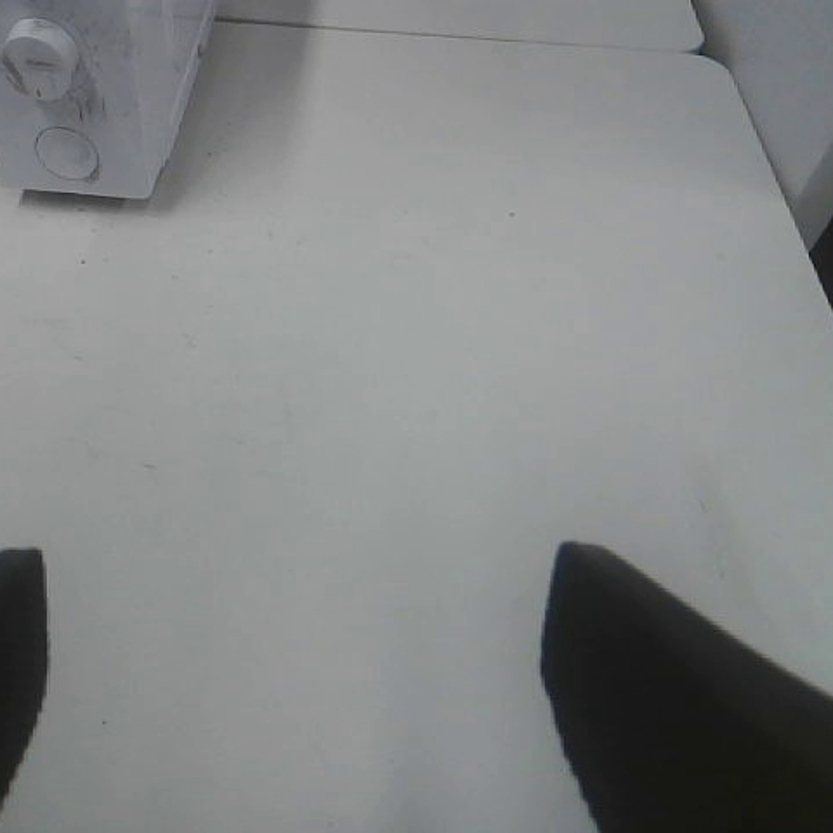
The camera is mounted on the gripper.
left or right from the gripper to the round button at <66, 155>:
left
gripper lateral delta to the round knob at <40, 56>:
12.1 centimeters left
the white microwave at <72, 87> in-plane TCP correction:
11.2 centimeters left and 5.3 centimeters up
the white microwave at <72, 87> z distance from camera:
46.7 centimeters
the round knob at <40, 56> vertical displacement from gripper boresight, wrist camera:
6.9 centimeters up
